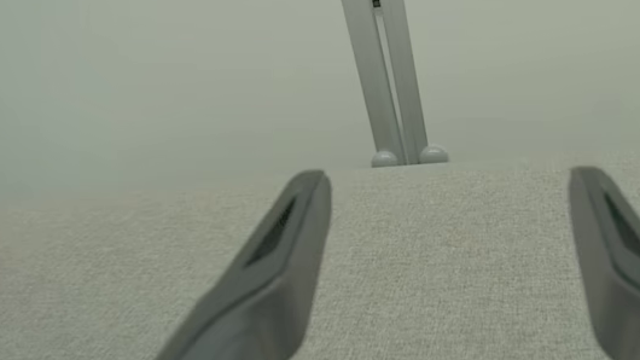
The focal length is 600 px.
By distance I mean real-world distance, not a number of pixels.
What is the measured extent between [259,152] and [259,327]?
2.689 feet

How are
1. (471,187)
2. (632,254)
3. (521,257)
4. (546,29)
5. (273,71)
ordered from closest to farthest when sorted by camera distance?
(632,254), (521,257), (471,187), (546,29), (273,71)

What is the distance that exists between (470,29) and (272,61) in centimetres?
27.0

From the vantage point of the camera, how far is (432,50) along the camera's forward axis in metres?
0.75

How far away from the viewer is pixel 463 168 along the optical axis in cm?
47.6

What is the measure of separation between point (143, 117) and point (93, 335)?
0.58m

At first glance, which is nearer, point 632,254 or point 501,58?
point 632,254

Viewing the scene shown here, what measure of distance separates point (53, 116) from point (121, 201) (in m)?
0.47

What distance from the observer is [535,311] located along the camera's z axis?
0.970 feet

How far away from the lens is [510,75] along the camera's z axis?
0.73 m

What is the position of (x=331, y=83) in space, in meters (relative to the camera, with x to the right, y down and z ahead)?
(0.017, -0.129, 0.811)

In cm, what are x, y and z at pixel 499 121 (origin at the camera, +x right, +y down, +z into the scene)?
(23.8, -7.7, 76.6)

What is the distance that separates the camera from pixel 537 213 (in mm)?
377

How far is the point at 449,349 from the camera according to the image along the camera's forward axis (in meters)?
0.29

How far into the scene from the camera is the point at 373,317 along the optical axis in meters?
0.33

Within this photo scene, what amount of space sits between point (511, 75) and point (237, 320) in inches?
28.08

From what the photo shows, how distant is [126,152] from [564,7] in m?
0.67

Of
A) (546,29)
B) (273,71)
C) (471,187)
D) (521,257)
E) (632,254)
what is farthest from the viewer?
(273,71)

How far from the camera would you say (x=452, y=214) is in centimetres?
40.0

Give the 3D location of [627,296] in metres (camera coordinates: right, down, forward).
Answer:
(0.042, 0.016, 0.078)

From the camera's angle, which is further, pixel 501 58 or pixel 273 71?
pixel 273 71

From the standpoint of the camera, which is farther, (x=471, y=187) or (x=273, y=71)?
(x=273, y=71)

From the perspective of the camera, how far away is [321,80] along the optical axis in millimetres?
813
